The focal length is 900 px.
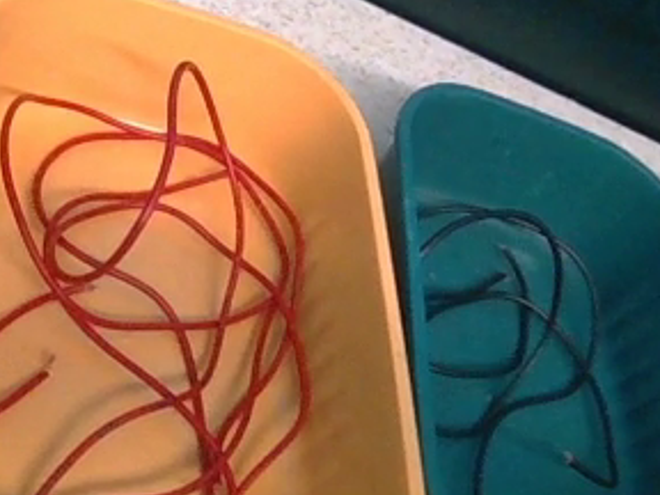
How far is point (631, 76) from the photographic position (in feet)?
1.940

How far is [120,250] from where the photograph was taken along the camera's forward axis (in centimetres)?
32.4

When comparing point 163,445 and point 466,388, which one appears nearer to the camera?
point 163,445

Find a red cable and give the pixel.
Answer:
(145, 296)

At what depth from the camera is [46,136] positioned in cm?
36.6

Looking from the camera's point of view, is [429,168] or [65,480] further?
[429,168]

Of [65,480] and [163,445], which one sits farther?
[163,445]

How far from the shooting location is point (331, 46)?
50.7 centimetres

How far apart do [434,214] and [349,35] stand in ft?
0.428

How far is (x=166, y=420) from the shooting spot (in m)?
0.320

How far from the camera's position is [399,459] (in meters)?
0.290

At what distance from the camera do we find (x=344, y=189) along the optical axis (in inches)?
14.47

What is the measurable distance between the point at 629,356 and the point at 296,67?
21.3cm

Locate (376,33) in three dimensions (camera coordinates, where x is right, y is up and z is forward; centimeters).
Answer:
(2.6, 12.6, 53.8)

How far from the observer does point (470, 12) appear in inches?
22.13

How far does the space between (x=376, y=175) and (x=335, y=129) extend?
3.2 centimetres

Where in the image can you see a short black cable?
(530, 315)

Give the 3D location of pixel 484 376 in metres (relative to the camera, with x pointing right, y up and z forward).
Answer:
(0.068, -0.058, 0.407)

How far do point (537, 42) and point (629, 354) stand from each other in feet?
0.724
